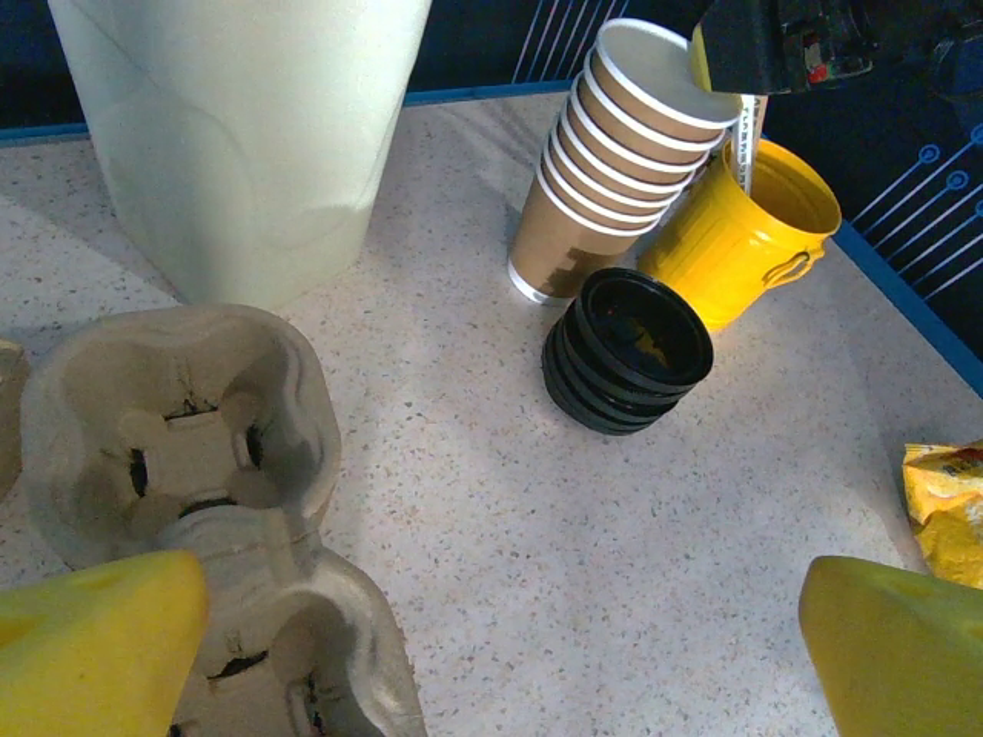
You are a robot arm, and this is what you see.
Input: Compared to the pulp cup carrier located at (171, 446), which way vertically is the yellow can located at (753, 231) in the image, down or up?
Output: Up
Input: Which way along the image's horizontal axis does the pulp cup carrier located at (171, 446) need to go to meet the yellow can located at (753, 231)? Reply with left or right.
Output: Right
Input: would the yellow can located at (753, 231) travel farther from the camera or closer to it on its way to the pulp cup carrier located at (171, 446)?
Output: Closer
